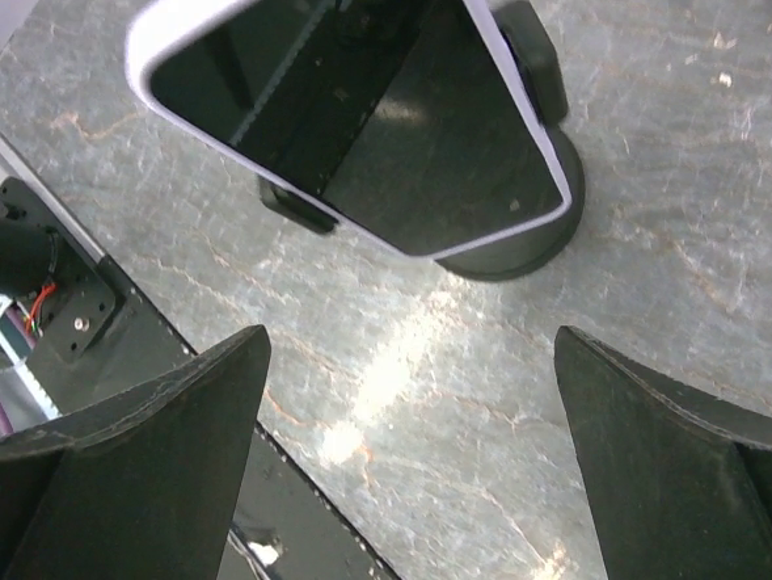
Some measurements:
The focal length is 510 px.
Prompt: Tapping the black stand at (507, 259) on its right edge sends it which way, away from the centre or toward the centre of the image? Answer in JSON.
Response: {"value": "toward the centre"}

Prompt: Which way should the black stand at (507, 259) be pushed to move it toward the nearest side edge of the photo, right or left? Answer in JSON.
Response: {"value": "right"}

